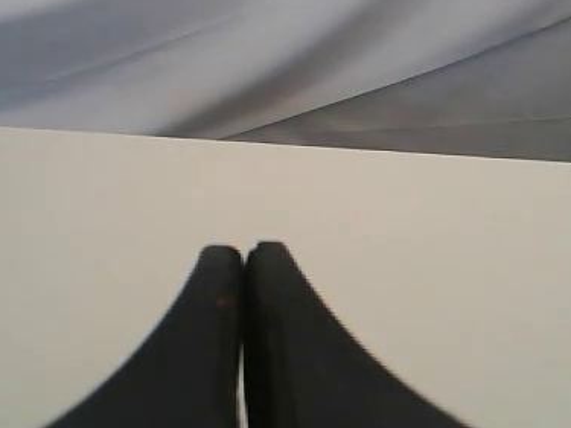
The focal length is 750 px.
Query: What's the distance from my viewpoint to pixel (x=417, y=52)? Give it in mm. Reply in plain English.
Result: I'd estimate 1188mm.
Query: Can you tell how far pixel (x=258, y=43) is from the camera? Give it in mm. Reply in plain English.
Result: Around 1186mm.
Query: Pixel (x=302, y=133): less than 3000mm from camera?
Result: Yes
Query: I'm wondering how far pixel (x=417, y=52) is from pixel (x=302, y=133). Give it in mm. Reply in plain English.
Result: Looks like 233mm.
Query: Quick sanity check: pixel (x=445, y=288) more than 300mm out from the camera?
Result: Yes
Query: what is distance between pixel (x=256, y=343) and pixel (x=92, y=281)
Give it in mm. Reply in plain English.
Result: Roughly 463mm.
